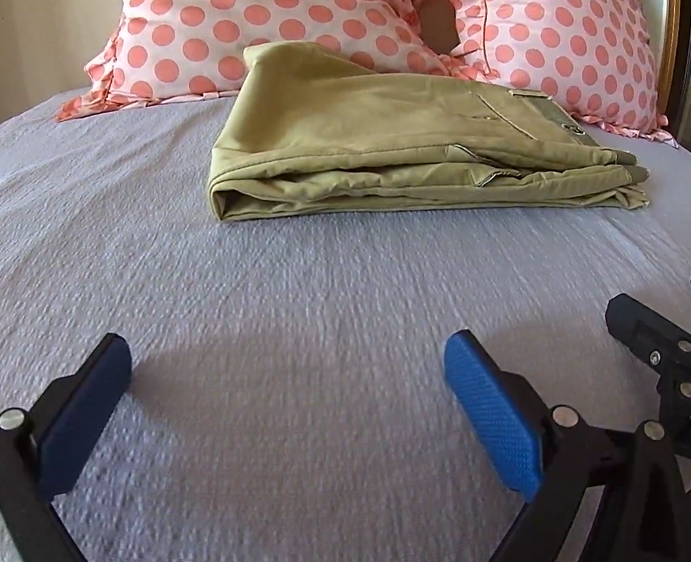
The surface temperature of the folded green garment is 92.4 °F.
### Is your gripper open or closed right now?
It's open.

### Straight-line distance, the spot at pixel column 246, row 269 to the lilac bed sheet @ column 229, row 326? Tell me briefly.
I'd say 3 cm.

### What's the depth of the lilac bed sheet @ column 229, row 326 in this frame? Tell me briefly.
That's 12 cm.

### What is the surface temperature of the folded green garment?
92.4 °F

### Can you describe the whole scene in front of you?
I'm looking across a bed covered with a textured, greyish-lilac sheet. A folded olive-green garment lies towards the back, in front of pale pillows with coral-pink polka dots and ruffled edges. My black gripper fingers with blue pads are at the bottom of the view, with nothing between them.

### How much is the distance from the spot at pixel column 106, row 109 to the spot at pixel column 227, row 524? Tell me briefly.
Close to 41 cm.

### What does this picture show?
A folded olive-green garment lies on a bed with a greyish-lilac cover, with polka-dot pillows behind it and my gripper's fingers in the foreground.

